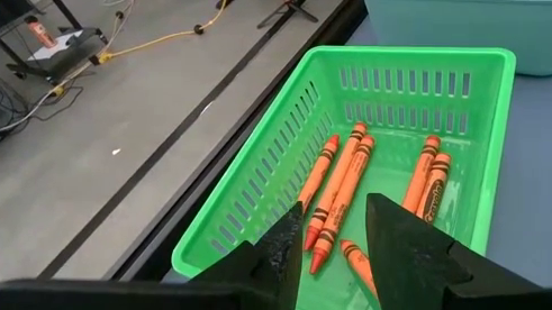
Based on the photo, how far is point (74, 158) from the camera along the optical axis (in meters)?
1.836

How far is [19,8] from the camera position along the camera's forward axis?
2.949m

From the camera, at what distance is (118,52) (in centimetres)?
257.0

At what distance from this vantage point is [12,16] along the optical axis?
289.3 centimetres

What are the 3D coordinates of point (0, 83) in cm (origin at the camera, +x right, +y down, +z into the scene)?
(-187.3, -48.7, 253.3)

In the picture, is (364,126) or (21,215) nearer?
(364,126)

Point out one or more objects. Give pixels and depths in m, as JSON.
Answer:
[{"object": "green basket", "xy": [265, 187], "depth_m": 0.194}]

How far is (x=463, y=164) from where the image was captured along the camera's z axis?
0.652 feet

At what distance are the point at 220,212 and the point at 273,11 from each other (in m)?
2.231

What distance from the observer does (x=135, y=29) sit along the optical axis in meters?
2.747

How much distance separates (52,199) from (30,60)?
152.2cm

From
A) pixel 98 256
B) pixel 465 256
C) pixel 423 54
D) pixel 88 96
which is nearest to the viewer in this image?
pixel 465 256

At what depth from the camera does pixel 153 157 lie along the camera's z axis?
1637 mm

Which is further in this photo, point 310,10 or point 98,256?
point 310,10

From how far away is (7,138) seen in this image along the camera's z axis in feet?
7.312

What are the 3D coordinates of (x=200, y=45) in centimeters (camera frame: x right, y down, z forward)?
(-45.8, -67.0, 223.5)

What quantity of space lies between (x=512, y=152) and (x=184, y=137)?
5.142 ft

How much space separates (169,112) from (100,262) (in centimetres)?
79.2
